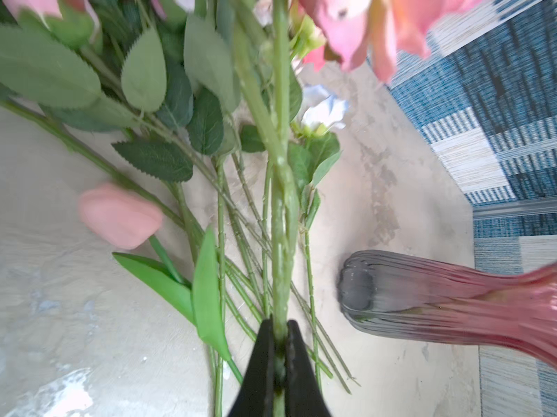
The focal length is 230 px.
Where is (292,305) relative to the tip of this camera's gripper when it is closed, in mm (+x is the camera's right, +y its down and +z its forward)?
(16, 57, 179)

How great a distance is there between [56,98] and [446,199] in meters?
0.768

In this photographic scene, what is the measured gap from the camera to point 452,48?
1.433ft

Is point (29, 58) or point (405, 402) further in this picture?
point (405, 402)

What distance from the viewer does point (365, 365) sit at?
1.108ft

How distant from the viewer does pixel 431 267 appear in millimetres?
258

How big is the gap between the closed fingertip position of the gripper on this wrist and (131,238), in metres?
0.138

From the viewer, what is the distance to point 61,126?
0.552 feet

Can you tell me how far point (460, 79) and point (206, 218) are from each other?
0.581 meters

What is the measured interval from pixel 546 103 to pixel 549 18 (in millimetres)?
177

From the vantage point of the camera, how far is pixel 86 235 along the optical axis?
173 millimetres

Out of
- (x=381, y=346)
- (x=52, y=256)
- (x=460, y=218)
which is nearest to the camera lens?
(x=52, y=256)

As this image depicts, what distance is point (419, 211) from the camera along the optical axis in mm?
521

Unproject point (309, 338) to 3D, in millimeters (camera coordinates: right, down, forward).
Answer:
(37, 144, 281)

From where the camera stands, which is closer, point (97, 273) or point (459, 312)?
point (97, 273)

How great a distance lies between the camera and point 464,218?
0.708 m

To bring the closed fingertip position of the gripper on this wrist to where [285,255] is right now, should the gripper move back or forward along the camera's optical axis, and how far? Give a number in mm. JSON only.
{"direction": "back", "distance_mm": 18}

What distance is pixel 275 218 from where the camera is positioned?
7.6cm

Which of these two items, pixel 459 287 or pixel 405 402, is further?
pixel 405 402

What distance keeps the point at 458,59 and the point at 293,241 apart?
0.590 metres

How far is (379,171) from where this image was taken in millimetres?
437

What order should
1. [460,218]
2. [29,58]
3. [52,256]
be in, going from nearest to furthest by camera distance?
[29,58] < [52,256] < [460,218]

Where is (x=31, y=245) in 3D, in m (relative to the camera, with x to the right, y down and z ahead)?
(-0.161, 0.022, 0.156)

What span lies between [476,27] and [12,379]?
69.6cm

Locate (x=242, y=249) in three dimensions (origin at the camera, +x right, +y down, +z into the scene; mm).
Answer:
(-37, 38, 240)

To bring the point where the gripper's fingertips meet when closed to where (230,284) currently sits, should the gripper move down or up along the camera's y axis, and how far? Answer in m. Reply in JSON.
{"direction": "down", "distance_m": 0.021}

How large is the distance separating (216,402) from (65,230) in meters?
0.176
